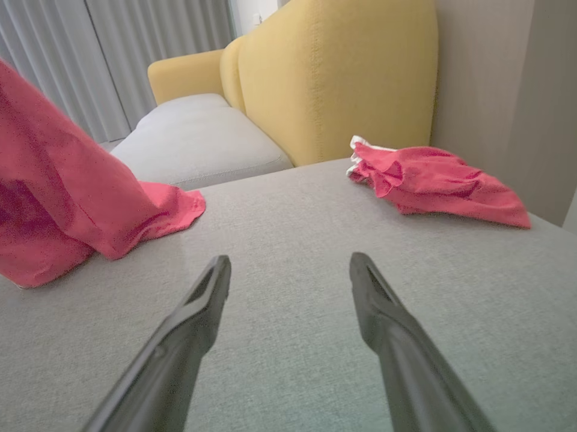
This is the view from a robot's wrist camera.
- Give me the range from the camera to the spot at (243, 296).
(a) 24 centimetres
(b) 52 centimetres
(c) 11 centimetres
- (a) 24 centimetres
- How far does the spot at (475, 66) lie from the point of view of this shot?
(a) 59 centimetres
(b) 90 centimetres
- (a) 59 centimetres
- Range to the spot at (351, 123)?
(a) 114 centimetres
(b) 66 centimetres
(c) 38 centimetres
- (b) 66 centimetres
